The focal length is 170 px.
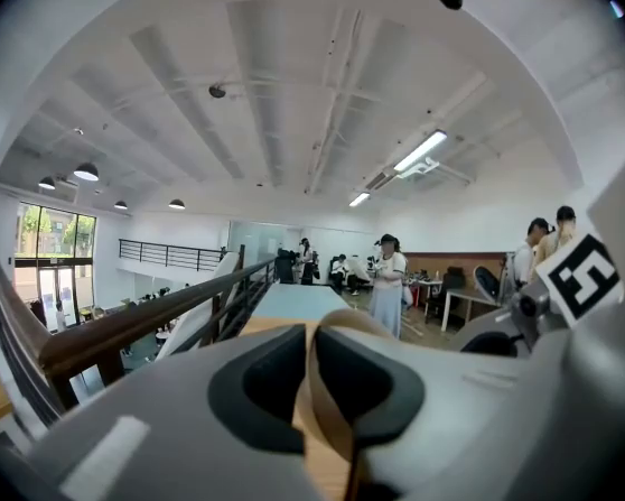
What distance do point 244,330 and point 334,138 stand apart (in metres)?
3.422

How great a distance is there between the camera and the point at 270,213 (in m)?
5.933

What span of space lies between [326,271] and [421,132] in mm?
4908

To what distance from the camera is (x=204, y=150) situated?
379.2 centimetres

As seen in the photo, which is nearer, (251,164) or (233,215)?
(251,164)

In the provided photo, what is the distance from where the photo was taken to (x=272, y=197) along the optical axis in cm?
592.6

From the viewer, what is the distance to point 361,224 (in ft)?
20.270

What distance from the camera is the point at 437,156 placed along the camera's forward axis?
254.1 cm

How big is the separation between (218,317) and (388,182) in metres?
3.948

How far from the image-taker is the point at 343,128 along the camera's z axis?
2.798 m

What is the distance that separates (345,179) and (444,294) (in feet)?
13.537

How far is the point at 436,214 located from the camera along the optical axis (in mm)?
3674

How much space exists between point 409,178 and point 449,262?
6.889ft

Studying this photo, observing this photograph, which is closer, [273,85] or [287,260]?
[273,85]

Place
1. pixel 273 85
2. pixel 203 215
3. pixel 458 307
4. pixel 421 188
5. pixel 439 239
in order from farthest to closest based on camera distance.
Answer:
pixel 203 215 > pixel 421 188 > pixel 439 239 > pixel 458 307 > pixel 273 85

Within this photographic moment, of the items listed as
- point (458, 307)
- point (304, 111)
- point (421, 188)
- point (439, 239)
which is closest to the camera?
point (304, 111)

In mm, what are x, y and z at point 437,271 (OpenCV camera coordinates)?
(3032, 545, 3598)

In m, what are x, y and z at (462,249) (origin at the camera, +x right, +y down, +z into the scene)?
(3.178, 0.012, 2.939)

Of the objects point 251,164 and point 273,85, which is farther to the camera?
point 251,164

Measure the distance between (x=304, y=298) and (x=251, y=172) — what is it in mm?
5224

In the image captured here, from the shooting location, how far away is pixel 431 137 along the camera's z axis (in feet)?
5.949

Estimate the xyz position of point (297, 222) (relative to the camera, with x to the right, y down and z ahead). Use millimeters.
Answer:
(-542, -1011, 6011)

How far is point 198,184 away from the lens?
538.8 cm
